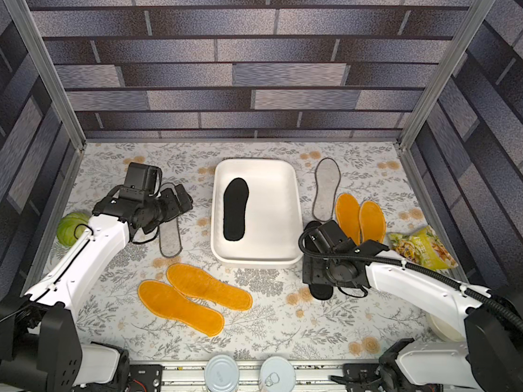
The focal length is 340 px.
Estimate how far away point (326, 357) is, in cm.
79.3
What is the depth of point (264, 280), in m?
0.909
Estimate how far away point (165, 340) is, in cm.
81.8
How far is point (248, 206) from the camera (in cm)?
105.8
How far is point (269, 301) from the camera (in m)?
0.877
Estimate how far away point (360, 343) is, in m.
0.811
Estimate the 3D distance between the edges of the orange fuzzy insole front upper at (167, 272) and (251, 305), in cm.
23.8
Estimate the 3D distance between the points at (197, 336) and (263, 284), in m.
0.212
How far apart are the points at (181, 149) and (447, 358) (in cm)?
92.5
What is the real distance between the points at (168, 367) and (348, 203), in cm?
68.6
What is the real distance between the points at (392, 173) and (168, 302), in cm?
83.0
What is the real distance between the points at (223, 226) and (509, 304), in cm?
66.8
